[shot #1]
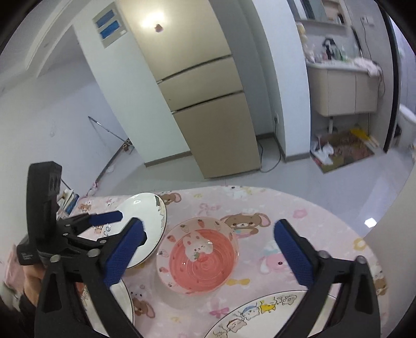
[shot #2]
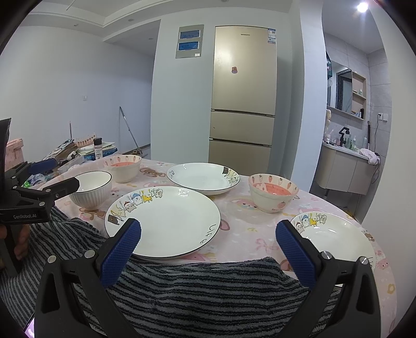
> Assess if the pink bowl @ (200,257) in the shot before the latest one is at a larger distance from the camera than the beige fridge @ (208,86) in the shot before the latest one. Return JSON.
{"estimate": false}
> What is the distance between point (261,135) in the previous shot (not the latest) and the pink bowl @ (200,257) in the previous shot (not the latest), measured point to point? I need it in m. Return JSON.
{"estimate_m": 1.673}
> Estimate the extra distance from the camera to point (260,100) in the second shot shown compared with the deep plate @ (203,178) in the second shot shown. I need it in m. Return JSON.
{"estimate_m": 0.620}
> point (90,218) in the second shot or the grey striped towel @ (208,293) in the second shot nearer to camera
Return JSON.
{"estimate": "grey striped towel @ (208,293) in the second shot"}
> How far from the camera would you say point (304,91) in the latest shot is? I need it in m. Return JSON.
{"estimate_m": 1.043}
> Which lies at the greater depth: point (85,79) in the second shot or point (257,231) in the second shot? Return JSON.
{"estimate": "point (85,79) in the second shot"}
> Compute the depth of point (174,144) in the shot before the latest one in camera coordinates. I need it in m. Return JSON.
{"estimate_m": 1.890}
